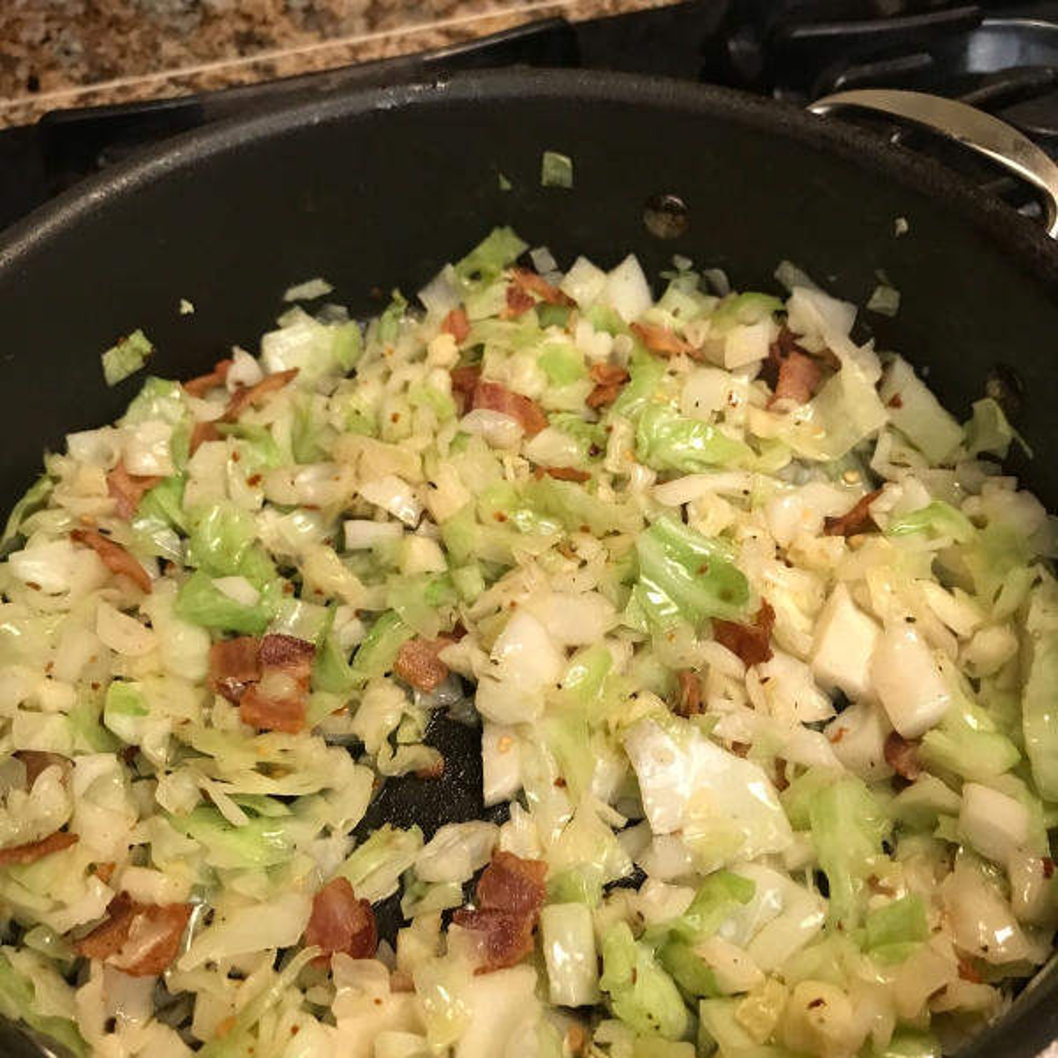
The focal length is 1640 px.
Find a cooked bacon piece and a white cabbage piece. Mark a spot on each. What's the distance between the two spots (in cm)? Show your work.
Cooked bacon piece: pixel (341, 924), depth ~ 39.2 cm
White cabbage piece: pixel (706, 792), depth ~ 39.9 cm
Difference across the image ~ 9.3 cm
Depth difference = 39.9 - 39.2 = 0.7 cm
Total distance = sqrt(difference across the image**2 + depth difference**2) = sqrt(9.3**2 + 0.7**2) = 9.3 cm
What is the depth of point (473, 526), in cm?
44.0
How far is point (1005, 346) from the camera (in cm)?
42.4
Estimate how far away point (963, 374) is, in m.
0.442
